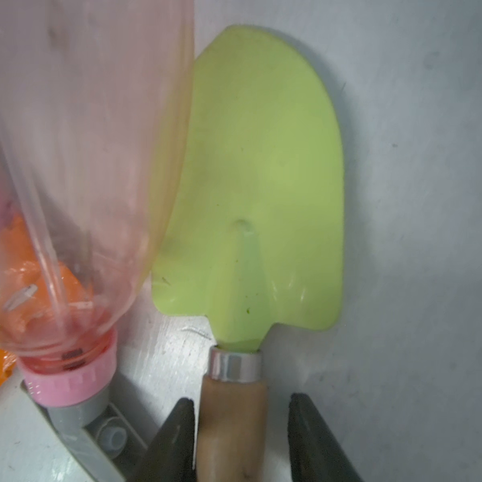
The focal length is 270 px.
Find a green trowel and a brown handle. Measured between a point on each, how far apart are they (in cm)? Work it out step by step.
Green trowel: pixel (258, 167), depth: about 9.1 cm
Brown handle: pixel (233, 417), depth: about 8.6 cm
Offset in the image plane: about 7.6 cm
Depth offset = 9.1 - 8.6 = 0.5 cm
Distance = sqrt(offset in the image plane^2 + depth offset^2) = sqrt(7.6^2 + 0.5^2) = 7.6 cm
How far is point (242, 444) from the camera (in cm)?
8.5
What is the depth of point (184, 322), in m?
0.11
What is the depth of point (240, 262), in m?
0.09
